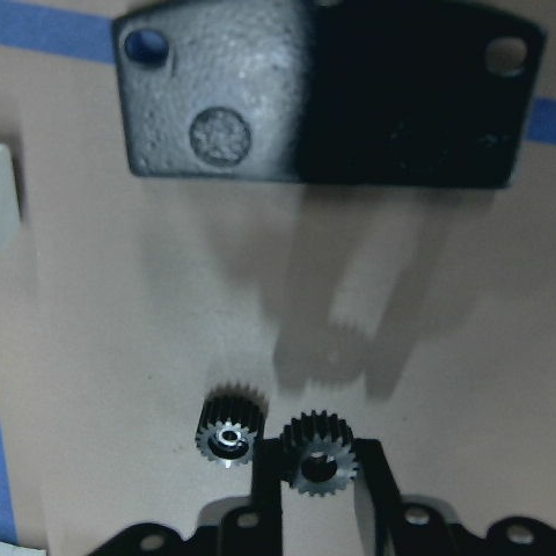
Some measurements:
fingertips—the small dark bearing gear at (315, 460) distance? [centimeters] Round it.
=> 1 centimeter
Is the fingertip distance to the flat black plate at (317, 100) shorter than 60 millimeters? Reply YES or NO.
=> NO
